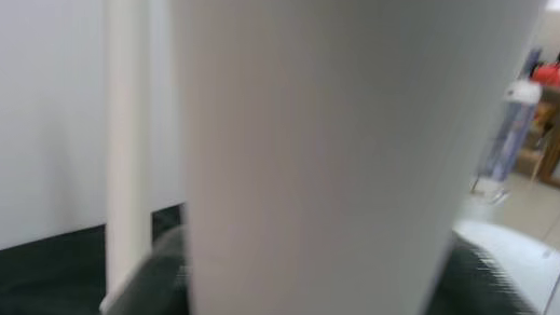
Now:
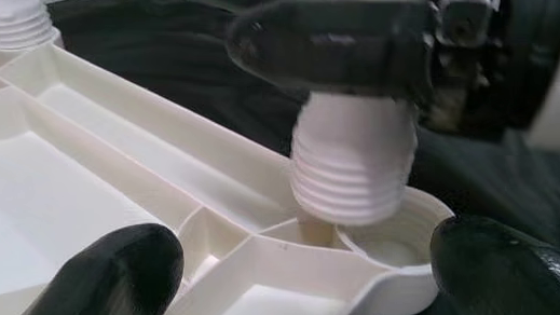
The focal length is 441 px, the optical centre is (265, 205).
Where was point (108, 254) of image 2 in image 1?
on the gripper
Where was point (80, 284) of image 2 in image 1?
on the gripper
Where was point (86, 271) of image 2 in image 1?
on the gripper
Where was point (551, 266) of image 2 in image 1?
on the gripper
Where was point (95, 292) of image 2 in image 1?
on the gripper
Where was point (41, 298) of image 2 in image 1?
on the gripper
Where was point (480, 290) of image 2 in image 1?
on the gripper
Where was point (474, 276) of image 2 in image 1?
on the gripper
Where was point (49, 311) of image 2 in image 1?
on the gripper
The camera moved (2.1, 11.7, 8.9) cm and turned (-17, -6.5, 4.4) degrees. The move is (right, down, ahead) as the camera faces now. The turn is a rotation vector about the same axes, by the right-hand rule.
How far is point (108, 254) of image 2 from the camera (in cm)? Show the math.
In image 1: it moves with the camera, so can't triangulate
Depth ≈ 7.7 cm
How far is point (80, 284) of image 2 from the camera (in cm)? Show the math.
In image 1: it moves with the camera, so can't triangulate
Depth ≈ 6.9 cm
